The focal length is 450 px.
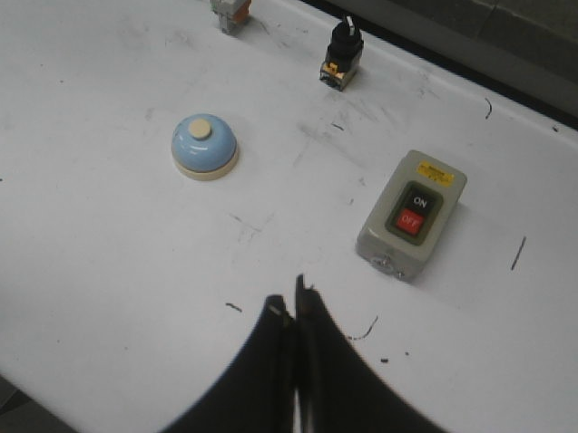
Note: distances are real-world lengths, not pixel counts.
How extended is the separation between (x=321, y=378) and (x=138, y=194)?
368mm

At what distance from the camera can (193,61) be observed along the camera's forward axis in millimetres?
478

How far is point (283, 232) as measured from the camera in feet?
1.327

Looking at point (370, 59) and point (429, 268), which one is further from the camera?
point (370, 59)

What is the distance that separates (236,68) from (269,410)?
1.491 feet

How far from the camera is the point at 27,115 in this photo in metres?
0.437

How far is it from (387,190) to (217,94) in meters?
0.210

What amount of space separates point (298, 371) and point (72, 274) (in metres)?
0.331

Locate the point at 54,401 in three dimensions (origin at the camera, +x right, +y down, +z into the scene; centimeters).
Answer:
(-17.4, 13.8, 33.7)

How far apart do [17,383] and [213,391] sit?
34.5 cm

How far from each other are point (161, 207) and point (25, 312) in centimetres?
13.5

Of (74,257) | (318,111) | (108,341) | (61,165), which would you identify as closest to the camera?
(108,341)

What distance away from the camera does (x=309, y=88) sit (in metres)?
0.471

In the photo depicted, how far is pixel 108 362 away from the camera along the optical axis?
13.79 inches

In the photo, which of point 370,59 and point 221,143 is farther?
point 370,59

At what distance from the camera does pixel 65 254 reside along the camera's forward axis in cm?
38.3

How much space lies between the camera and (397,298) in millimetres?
385

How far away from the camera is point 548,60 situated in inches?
16.23

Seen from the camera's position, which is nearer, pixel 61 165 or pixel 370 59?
pixel 61 165

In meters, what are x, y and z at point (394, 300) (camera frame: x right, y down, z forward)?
(0.090, 0.072, 0.385)

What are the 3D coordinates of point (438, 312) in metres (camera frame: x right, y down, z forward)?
(0.127, 0.082, 0.383)

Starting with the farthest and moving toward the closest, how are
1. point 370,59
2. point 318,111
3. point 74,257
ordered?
point 370,59
point 318,111
point 74,257

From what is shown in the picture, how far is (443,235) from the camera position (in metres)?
0.411
